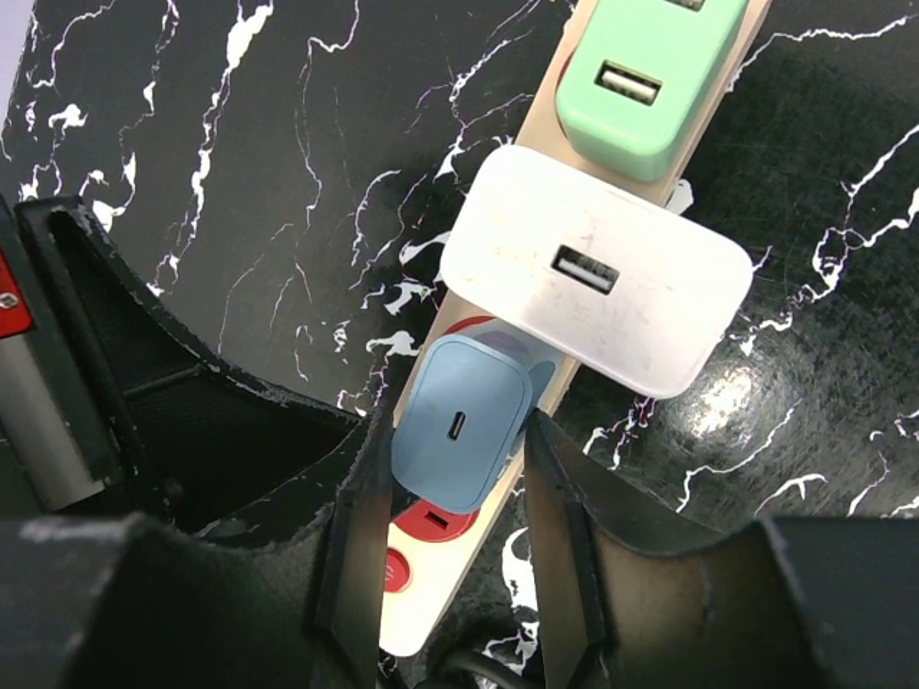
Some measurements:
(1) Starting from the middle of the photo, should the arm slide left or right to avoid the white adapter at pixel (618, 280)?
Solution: left
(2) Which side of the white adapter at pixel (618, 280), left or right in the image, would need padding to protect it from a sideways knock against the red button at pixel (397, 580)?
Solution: left
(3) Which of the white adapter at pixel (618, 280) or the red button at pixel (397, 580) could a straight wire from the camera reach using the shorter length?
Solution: the white adapter
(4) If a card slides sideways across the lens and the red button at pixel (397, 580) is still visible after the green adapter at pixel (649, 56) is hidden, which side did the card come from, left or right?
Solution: right
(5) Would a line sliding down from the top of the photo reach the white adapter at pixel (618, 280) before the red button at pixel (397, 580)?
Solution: yes
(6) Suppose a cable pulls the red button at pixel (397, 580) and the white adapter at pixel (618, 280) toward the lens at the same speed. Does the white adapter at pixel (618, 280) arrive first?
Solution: yes
